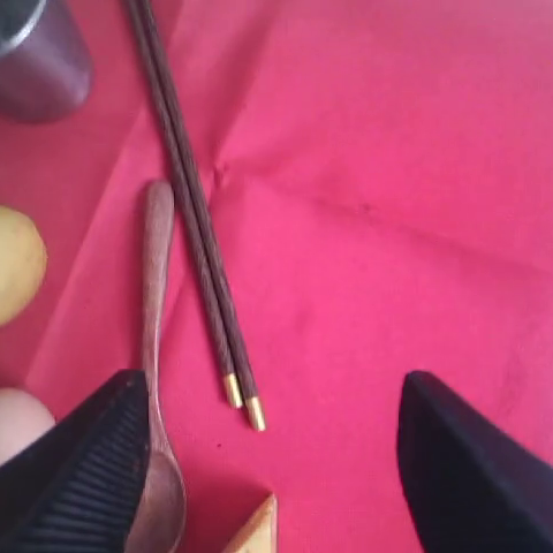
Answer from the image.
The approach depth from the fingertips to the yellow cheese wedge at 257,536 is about 7 cm.
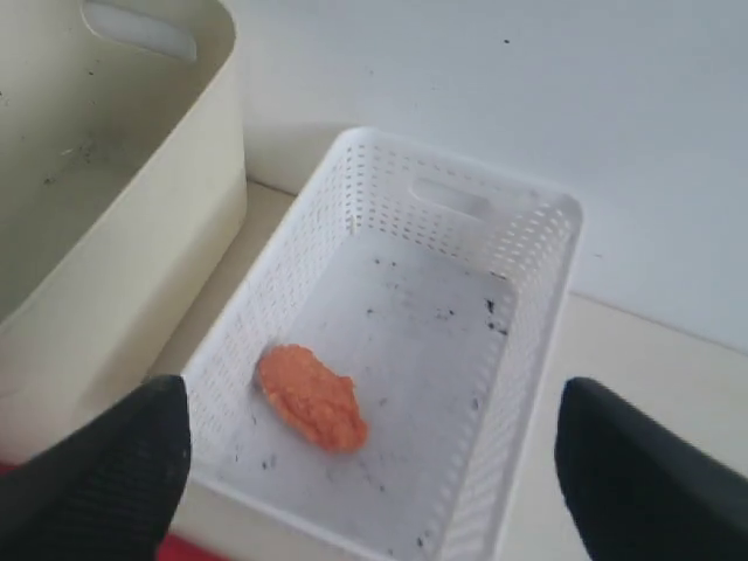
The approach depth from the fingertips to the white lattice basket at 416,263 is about 26 cm.
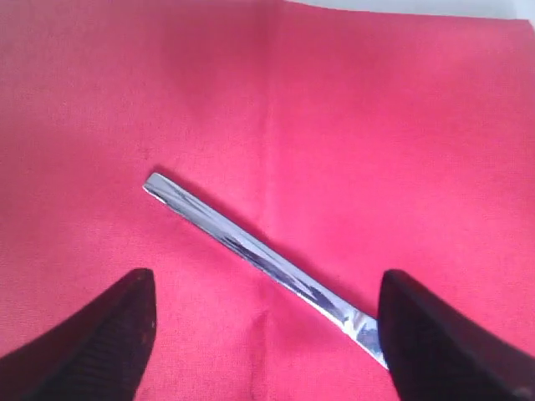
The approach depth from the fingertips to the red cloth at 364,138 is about 9 cm.
